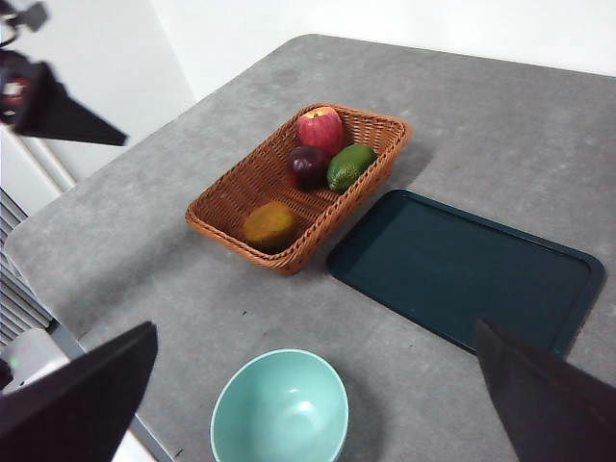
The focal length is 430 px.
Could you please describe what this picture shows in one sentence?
A grey tabletop holds a woven basket with several fruit-like items, a dark flat tray and a pale green bowl, with dark gripper parts showing at the edges.
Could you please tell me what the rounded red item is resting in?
The rounded red item is in the brown wicker basket.
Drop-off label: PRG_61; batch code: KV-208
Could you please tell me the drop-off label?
PRG_61
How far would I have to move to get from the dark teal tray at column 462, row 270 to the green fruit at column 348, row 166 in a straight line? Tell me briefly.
Best guess: 19.3 cm.
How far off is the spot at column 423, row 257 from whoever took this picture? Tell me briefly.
Roughly 50.9 cm.
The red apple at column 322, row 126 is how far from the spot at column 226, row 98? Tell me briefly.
About 35.7 cm apart.
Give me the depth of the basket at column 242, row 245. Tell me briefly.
Roughly 50.5 cm from the viewpoint.
